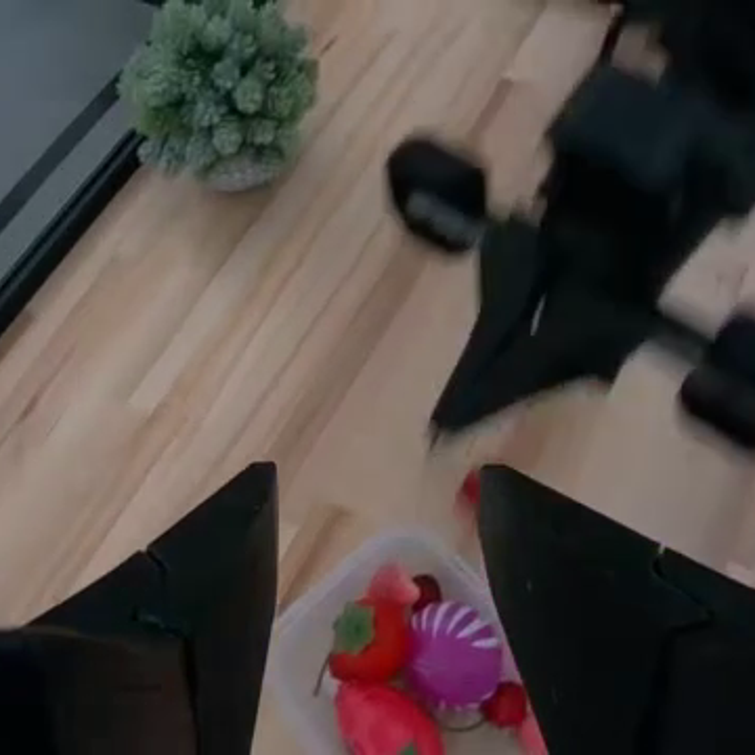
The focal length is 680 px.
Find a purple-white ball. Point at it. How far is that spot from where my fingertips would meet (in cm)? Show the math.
Where the fingertips would meet: pixel (380, 502), depth: about 11.0 cm
Purple-white ball: pixel (454, 670), depth: about 34.5 cm
Forward = object depth - fingertip depth = 34.5 - 11.0 = 23.5 cm
Right of the fingertips: about 6.0 cm
Down from the fingertips: about 12.7 cm
Distance = sqrt(forward^2 + right^2 + down^2) = sqrt(23.5^2 + 6.0^2 + 12.7^2) = 27.4 cm
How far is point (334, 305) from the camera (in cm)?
51.0
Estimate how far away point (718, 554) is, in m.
0.397
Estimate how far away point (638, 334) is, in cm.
26.0
